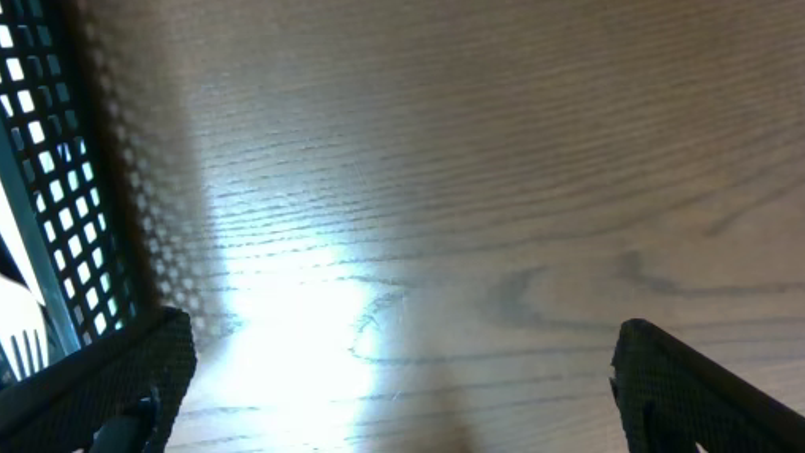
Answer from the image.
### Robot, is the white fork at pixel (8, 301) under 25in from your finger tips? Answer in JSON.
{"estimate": true}

